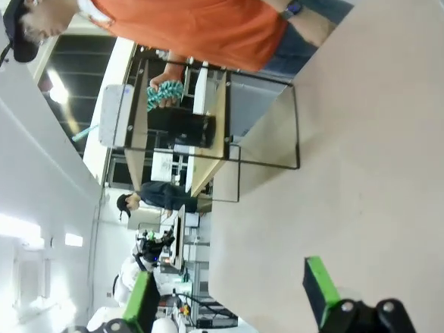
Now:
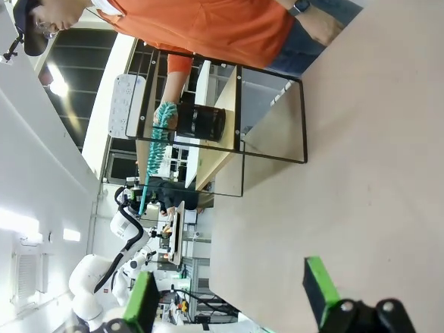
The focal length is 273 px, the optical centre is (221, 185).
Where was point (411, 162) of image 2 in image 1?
[401, 169]
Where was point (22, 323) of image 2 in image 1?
[24, 328]
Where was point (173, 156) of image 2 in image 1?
[174, 160]
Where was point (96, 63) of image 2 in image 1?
[95, 68]
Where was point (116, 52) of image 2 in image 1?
[115, 57]
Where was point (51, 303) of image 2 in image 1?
[53, 307]
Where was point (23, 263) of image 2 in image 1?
[25, 269]
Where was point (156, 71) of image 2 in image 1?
[145, 80]
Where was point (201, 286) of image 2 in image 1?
[203, 289]
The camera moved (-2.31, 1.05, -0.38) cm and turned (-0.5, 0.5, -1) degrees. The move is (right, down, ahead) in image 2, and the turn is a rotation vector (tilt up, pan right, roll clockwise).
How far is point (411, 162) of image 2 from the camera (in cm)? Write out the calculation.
Same point in image 1: (401, 169)
Lens distortion: too large to triangulate
Depth: about 28.7 cm
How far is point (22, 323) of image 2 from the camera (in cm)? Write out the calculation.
Same point in image 1: (24, 328)
Lens distortion: too large to triangulate
Depth: about 220.0 cm
